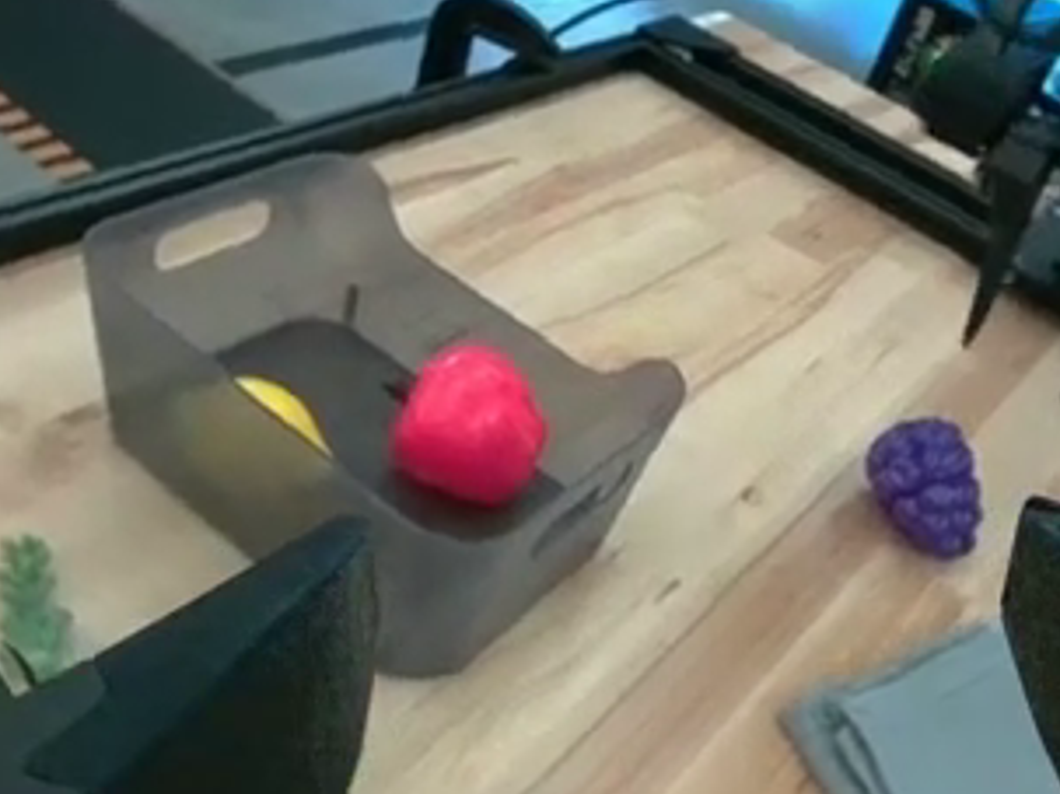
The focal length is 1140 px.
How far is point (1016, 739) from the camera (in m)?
0.42
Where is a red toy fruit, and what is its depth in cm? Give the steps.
Pixel: (474, 424)
Endpoints: (448, 491), (503, 355)
Apparent size = √((503 − 448)² + (491 − 355)²) = 147 px
True size ≈ 5.7 cm
Distance from the camera = focal length × true size / apparent size = 1140 × 5.7 / 147 = 44.2 cm
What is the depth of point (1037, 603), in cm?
9.9
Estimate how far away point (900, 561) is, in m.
0.50
